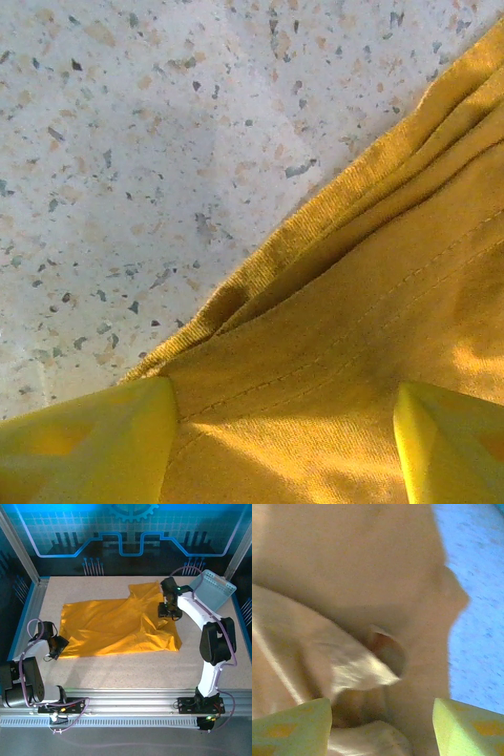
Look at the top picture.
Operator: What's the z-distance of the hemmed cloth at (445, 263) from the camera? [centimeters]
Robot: About 10.1 cm from the camera.
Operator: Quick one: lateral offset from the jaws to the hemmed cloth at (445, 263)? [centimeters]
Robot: Approximately 4.0 cm right.
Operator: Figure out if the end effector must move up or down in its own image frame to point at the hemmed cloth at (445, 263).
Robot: Up, in its own frame.
